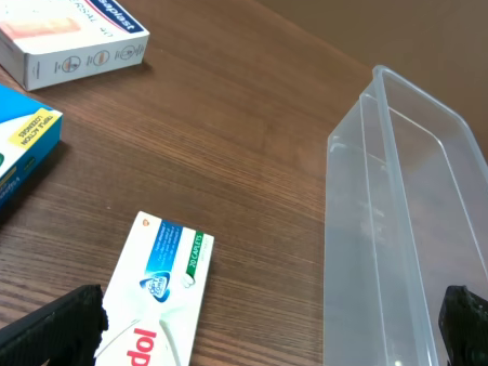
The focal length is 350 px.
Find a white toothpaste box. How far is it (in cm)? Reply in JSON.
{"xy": [152, 299], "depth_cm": 18.8}
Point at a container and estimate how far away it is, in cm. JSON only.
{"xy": [429, 171], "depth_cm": 38.4}
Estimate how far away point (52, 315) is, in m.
0.074
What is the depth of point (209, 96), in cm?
35.1
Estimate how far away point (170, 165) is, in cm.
27.7
